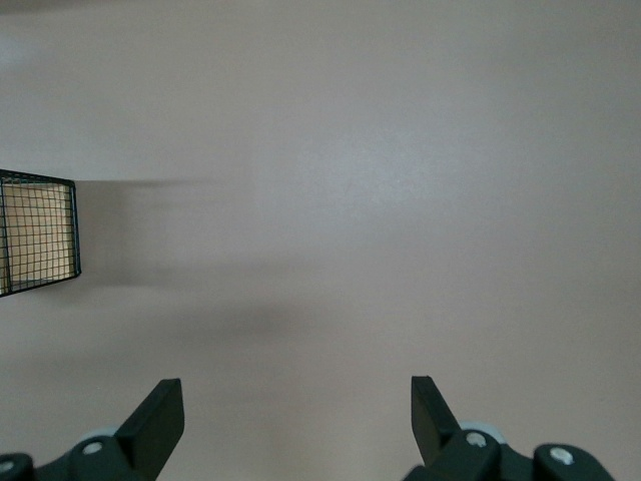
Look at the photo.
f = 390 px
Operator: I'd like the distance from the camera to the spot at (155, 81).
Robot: about 612 millimeters
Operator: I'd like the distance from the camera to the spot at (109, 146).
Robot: about 619 millimeters
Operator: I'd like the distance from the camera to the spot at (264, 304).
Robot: about 641 millimeters
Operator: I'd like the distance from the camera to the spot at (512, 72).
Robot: about 614 millimeters
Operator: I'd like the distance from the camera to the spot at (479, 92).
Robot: about 616 millimeters
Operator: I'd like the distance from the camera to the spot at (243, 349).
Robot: about 646 millimeters
